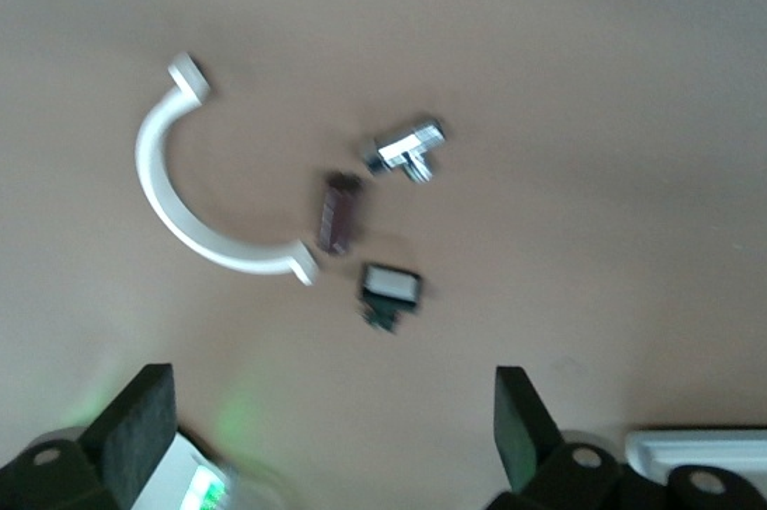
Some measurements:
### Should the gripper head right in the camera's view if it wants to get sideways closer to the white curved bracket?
no

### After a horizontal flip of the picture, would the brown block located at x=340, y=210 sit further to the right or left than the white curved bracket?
left

